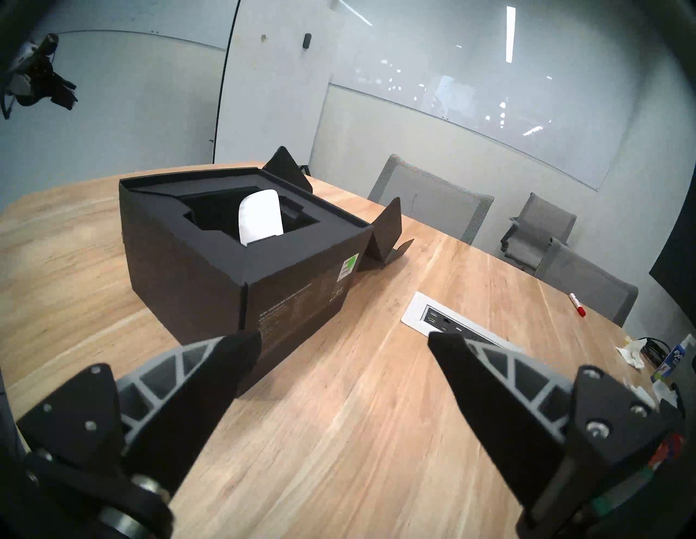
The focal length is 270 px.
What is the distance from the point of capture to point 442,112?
220.2 centimetres

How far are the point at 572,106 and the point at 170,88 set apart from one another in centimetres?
306.6

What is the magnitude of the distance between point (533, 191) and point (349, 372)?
8.320ft

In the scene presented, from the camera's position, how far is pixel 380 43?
2.179 meters

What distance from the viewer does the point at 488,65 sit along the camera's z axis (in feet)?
6.251

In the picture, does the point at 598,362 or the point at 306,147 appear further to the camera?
the point at 306,147

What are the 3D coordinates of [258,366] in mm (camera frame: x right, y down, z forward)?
(-87, 106, 261)

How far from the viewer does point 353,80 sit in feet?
7.885

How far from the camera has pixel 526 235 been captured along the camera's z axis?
6.680ft

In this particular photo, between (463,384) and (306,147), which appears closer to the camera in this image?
(463,384)

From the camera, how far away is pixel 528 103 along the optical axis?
1.884 meters

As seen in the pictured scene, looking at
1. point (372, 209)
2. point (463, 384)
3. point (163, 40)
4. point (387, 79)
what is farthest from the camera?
point (387, 79)

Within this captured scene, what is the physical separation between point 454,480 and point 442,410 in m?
0.087

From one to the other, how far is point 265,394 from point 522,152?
2616 millimetres

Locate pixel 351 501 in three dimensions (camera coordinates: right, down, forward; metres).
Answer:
(0.007, 0.215, 0.206)

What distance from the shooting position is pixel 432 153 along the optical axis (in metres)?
2.372

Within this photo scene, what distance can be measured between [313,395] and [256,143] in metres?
2.255

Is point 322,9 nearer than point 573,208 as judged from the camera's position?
Yes

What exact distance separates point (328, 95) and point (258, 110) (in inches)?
36.87

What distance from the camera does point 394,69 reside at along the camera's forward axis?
222.1 centimetres

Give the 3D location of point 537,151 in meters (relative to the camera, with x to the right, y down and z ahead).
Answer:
(1.622, -0.938, 1.983)

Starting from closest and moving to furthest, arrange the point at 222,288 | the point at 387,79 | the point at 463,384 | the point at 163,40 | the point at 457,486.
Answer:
the point at 463,384, the point at 222,288, the point at 457,486, the point at 163,40, the point at 387,79

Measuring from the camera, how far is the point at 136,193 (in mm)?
251
